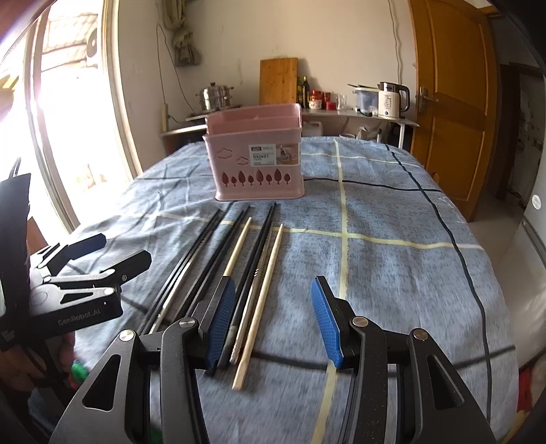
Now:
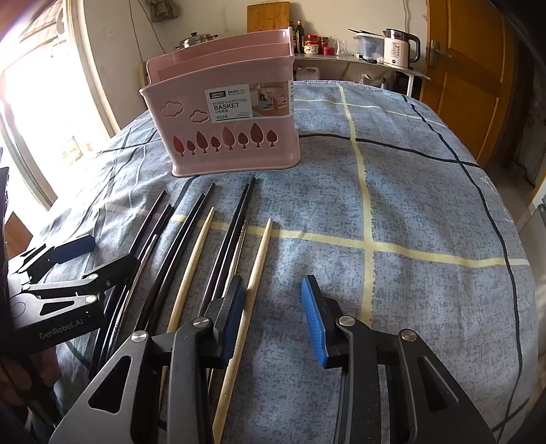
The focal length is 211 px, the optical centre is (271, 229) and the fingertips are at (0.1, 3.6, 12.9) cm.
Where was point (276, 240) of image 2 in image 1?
[289, 233]
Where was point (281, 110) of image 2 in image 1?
[293, 161]
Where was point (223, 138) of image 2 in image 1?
[256, 177]
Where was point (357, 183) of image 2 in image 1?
[339, 205]
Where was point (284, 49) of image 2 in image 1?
[296, 122]
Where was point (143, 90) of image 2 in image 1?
[206, 138]
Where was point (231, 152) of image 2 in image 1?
[260, 186]
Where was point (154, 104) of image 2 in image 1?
[213, 148]
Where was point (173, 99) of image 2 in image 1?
[226, 147]
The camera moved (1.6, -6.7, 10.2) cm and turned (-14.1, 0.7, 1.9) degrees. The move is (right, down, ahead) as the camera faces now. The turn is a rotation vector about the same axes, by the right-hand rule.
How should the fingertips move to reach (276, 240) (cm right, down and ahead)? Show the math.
Match in image 1: (289, 233)
Lens distortion: small
Without the rotation = (289, 233) rotated by (14.1, -0.7, -1.9) degrees = (286, 180)
Disparity in y = 180 - 240 = -60 px
Pixels from centre = 180 - 229 = -49 px
Depth = (focal length × move down - pixels from centre × move ahead) / disparity = (211 × (-6.7) - (-49) × 10.2) / (-60) = (-1413.7 - (-499.8)) / (-60) = -913.9 / (-60) = 15.2 cm
Right of the camera = (x - centre x) × depth / focal length = (276 - 271) × 15.2 / 211 = 0.4 cm
Down from the camera = (y - centre y) × depth / focal length = (240 - 229) × 15.2 / 211 = 0.8 cm
From the fingertips = (right, down, depth) - fingertips = (0.4, 0.8, 15.2) - (0.1, 3.6, 12.9) = (0.3, -2.8, 2.3) cm
Would the fingertips close on that exact spot? no
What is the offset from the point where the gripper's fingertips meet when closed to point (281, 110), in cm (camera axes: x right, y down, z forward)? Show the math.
Match in image 1: (293, 161)
Lens distortion: too large to triangulate
Depth by eye ≈ 16.1 cm
Right of the camera ≈ 0.9 cm
Down from the camera ≈ -10.2 cm
From the fingertips = (right, down, depth) - fingertips = (0.9, -10.2, 16.1) - (0.1, 3.6, 12.9) = (0.8, -13.8, 3.2) cm
Would the fingertips close on that exact spot? no
